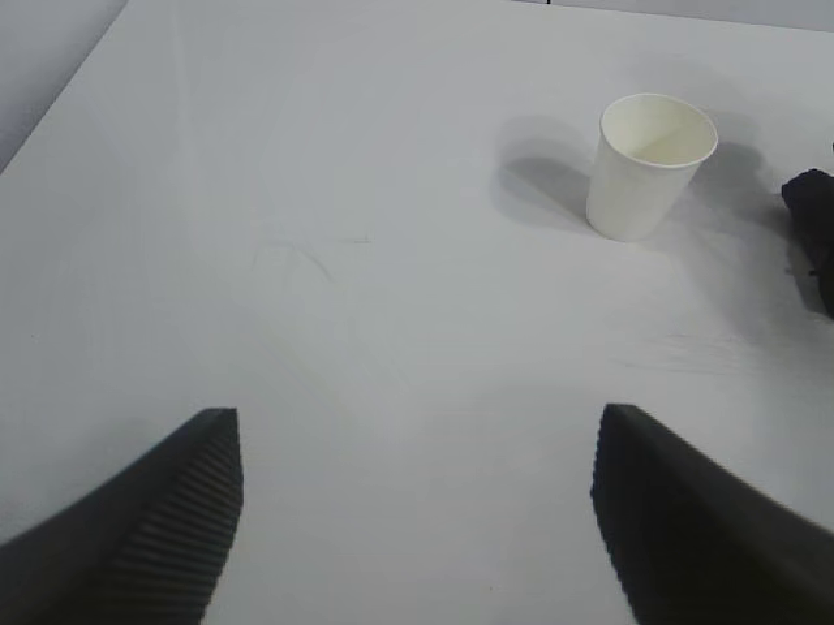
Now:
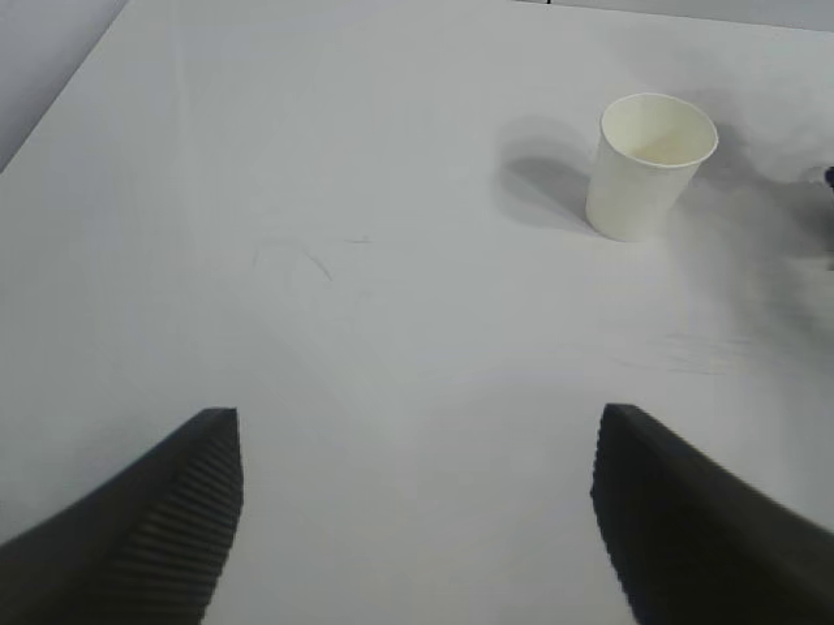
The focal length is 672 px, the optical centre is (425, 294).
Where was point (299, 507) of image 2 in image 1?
[297, 507]
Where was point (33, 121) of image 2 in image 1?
[32, 121]
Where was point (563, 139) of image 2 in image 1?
[563, 140]
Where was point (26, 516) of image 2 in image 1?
[25, 516]
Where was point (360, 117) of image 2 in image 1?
[359, 118]
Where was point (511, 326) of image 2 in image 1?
[510, 326]
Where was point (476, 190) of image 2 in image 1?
[475, 191]
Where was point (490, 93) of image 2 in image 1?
[490, 93]
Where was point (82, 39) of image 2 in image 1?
[82, 40]
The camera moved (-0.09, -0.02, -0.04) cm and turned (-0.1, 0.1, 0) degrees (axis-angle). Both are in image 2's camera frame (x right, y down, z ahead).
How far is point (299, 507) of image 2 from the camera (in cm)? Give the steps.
Same point in image 1: (297, 507)
Lens distortion: small
With the camera's turn undone = (297, 507) rotated by (0.1, -0.1, 0) degrees = (296, 506)
Disparity in x = 296 - 299 = -3 px, too small to triangulate
Depth by eye ~ 36.1 cm
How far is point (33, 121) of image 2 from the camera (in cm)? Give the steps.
Same point in image 1: (32, 121)
Lens distortion: small
With the camera's turn undone = (32, 121) rotated by (0.1, -0.1, 0) degrees = (30, 120)
Disparity in x = 30 - 33 = -3 px, too small to triangulate
Depth by eye ~ 60.1 cm
